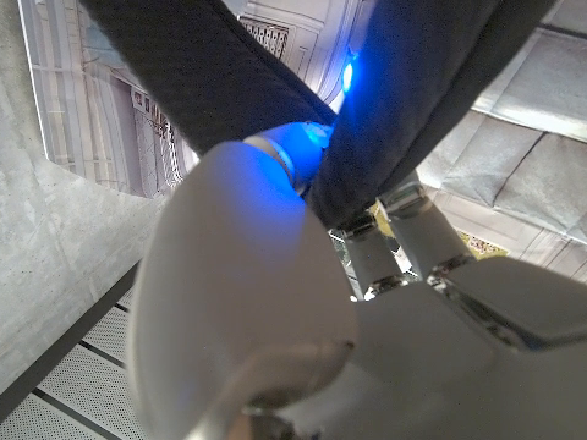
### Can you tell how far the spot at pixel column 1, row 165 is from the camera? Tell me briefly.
Looking through the camera, the spot at pixel column 1, row 165 is about 68.1 cm away.

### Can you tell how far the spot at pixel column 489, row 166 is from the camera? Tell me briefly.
Looking through the camera, the spot at pixel column 489, row 166 is about 58.7 cm away.

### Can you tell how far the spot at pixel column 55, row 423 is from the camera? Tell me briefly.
Looking through the camera, the spot at pixel column 55, row 423 is about 85.3 cm away.

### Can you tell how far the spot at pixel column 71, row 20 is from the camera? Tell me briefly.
Looking through the camera, the spot at pixel column 71, row 20 is about 63.9 cm away.

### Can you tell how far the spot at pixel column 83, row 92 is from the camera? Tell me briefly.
Looking through the camera, the spot at pixel column 83, row 92 is about 72.1 cm away.

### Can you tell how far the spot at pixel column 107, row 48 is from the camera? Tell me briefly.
Looking through the camera, the spot at pixel column 107, row 48 is about 64.7 cm away.

